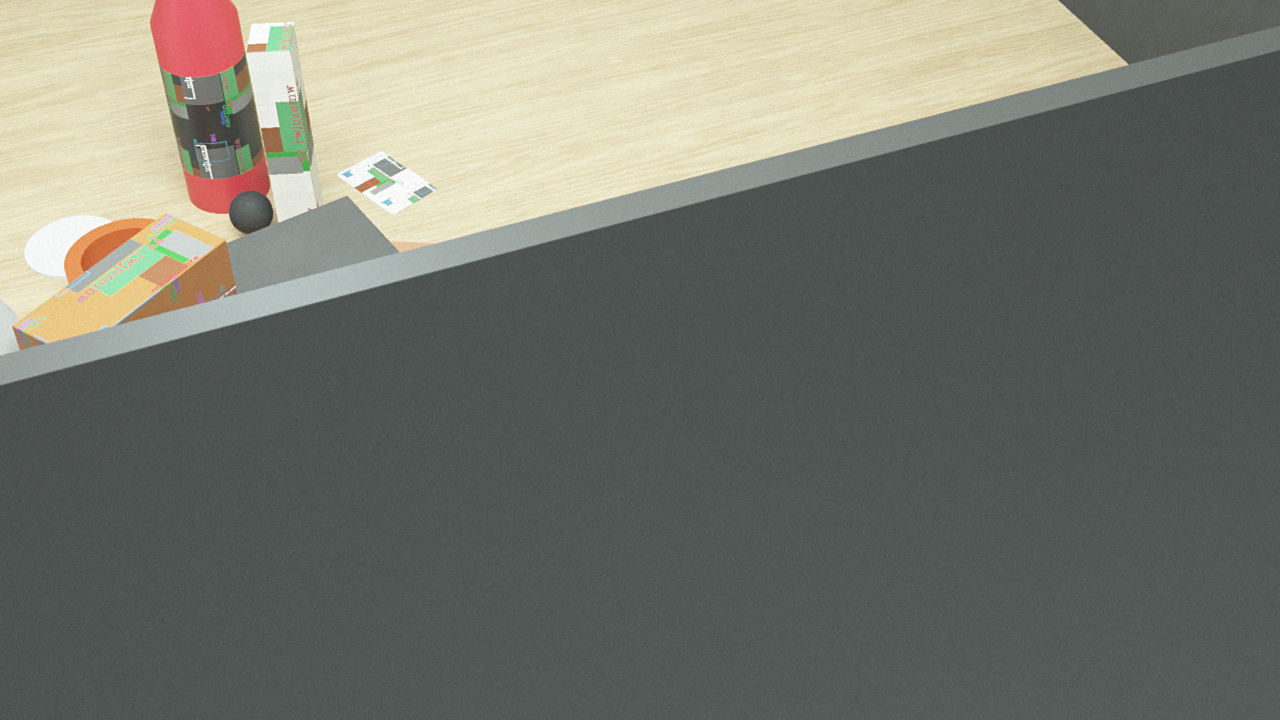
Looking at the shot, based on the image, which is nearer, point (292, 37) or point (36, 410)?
point (36, 410)

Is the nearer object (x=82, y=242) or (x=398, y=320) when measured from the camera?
(x=398, y=320)

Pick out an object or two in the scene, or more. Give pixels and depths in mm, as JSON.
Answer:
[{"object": "card", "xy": [387, 182], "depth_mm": 1705}, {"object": "box", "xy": [284, 118], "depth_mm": 1559}]

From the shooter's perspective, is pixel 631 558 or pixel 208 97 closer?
pixel 631 558

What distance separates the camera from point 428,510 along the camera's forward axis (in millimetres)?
953

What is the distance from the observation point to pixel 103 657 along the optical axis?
0.929 meters

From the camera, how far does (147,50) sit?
187.9 cm

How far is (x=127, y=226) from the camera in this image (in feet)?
5.199

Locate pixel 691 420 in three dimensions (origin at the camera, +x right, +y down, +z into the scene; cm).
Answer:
(2.8, 3.3, 98.7)

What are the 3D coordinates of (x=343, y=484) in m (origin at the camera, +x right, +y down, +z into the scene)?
(-0.150, 0.063, 0.917)

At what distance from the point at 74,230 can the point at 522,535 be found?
82.7 cm

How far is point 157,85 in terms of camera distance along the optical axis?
1831 mm

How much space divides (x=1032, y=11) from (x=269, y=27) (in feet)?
2.698

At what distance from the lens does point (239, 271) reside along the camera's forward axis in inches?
58.00

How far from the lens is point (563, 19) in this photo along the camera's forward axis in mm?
1912

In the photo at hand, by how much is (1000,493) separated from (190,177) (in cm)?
85.8

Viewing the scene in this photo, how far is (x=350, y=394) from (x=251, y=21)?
3.728 feet

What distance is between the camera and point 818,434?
1.036m
